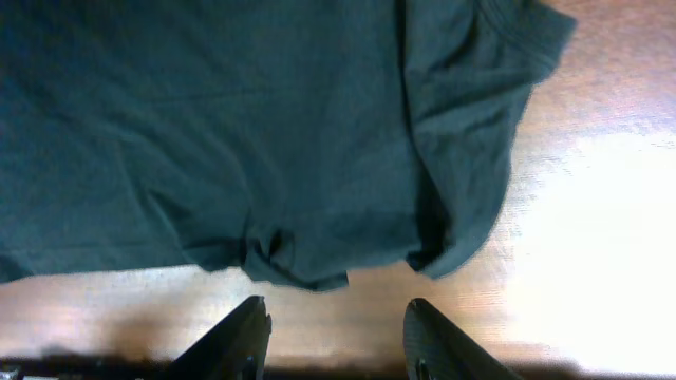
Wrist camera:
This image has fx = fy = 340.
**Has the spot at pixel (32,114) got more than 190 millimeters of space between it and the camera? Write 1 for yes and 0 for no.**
1

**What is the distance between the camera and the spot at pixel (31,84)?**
32.3 centimeters

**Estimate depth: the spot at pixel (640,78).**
20.3 centimeters

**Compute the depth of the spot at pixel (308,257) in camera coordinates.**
27.1 centimeters

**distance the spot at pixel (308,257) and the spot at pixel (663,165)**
24.5 centimeters

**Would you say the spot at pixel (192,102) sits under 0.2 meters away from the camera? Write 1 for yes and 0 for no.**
0

